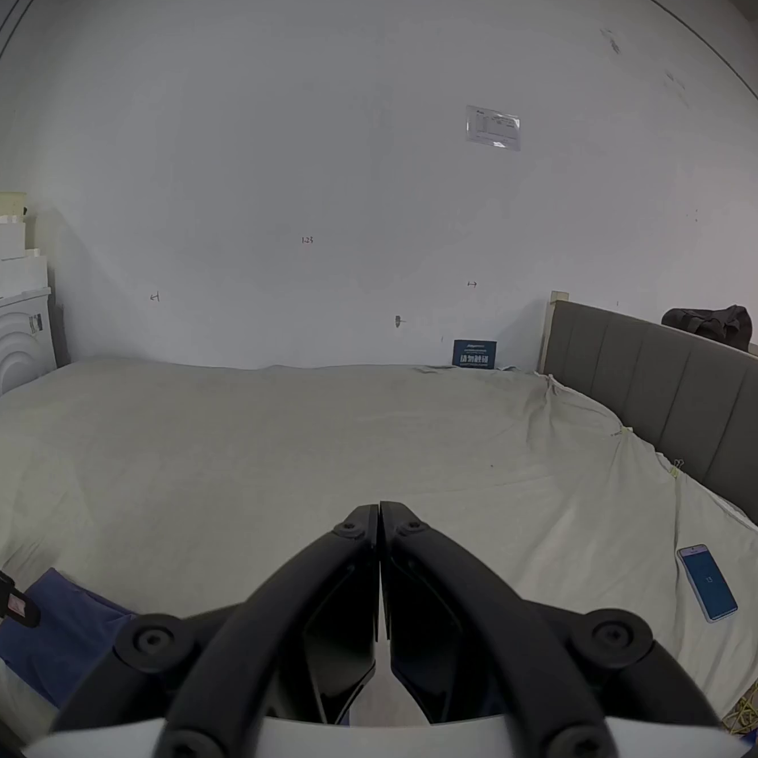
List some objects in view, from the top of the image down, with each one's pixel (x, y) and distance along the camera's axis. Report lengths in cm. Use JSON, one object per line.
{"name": "white paper sign", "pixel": [485, 126], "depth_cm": 96.9}
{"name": "dark blue sign", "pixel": [479, 354], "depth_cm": 123.2}

